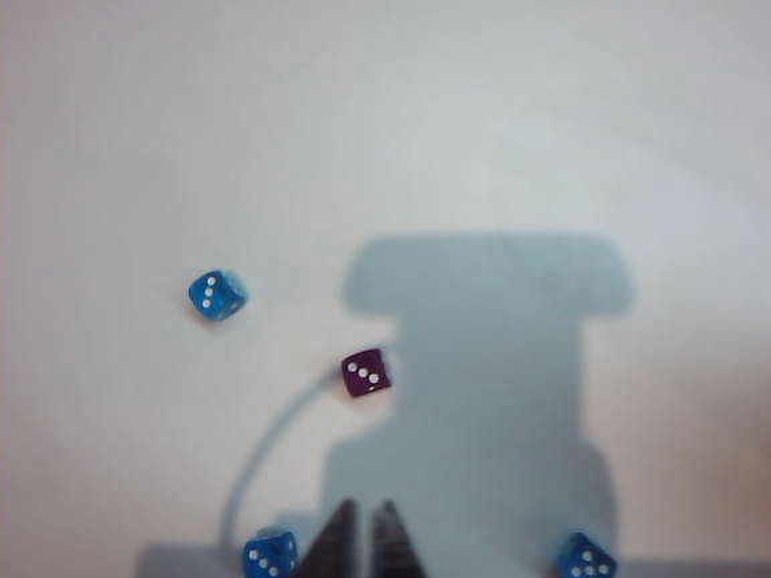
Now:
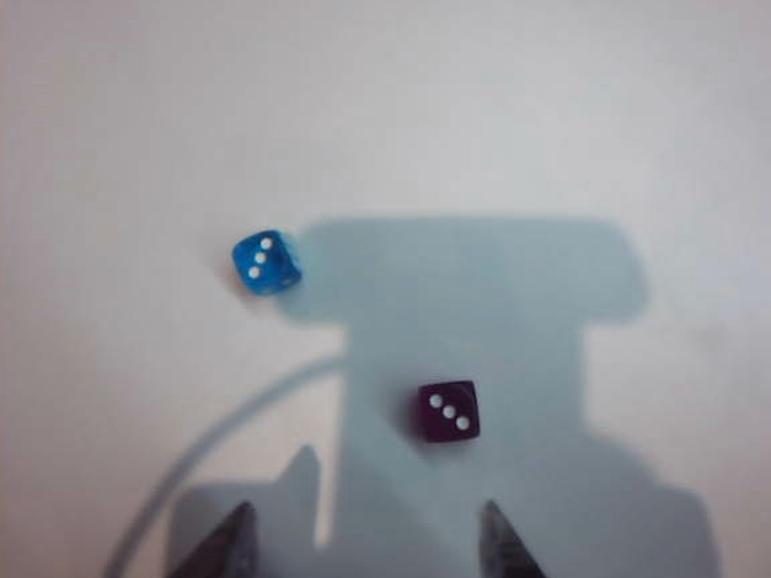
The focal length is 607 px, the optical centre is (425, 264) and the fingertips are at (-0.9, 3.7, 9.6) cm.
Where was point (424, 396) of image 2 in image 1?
[345, 365]
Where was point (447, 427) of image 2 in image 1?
[363, 383]
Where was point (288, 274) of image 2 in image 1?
[233, 300]
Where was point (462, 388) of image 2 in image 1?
[371, 355]
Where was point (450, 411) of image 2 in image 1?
[363, 372]
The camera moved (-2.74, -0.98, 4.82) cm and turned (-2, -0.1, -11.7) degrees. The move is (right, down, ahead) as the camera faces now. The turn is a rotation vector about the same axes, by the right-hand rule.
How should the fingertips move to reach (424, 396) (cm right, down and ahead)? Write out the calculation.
Same point in image 1: (345, 365)
Lens distortion: small
Corrected for the turn = (345, 365) rotated by (2, 0.1, 11.7) degrees = (330, 325)
Shift in x = 330 - 424 = -94 px
Pixels from centre = 330 - 425 = -95 px
Depth = (focal length * move right - pixels from centre * move ahead) / shift = (607 * (-2.74) - (-95) * 4.82) / (-94) = (-1663.18 - (-457.9)) / (-94) = -1205.28 / (-94) = 12.8 cm
Right of the camera = (x - centre x) * depth / focal length = (424 - 425) * 12.8 / 607 = 0.0 cm
Down from the camera = (y - centre y) * depth / focal length = (396 - 264) * 12.8 / 607 = 2.8 cm
Offset = (right, down, depth) - fingertips = (0.0, 2.8, 12.8) - (-0.9, 3.7, 9.6) = (0.9, -0.9, 3.2) cm
Would the fingertips close on that exact spot? no
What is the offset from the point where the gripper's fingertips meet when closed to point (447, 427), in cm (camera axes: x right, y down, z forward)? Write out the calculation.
Same point in image 1: (363, 383)
Lens distortion: small
Corrected for the turn = (363, 383) rotated by (2, 0.1, 11.7) degrees = (344, 346)
Shift in x = 344 - 447 = -103 px
Pixels from centre = 344 - 425 = -81 px
Depth = (focal length * move right - pixels from centre * move ahead) / shift = (607 * (-2.74) - (-81) * 4.82) / (-103) = (-1663.18 - (-390.42)) / (-103) = -1272.76 / (-103) = 12.4 cm
Right of the camera = (x - centre x) * depth / focal length = (447 - 425) * 12.4 / 607 = 0.4 cm
Down from the camera = (y - centre y) * depth / focal length = (427 - 264) * 12.4 / 607 = 3.3 cm
Offset = (right, down, depth) - fingertips = (0.4, 3.3, 12.4) - (-0.9, 3.7, 9.6) = (1.3, -0.4, 2.8) cm
Would the fingertips close on that exact spot? no
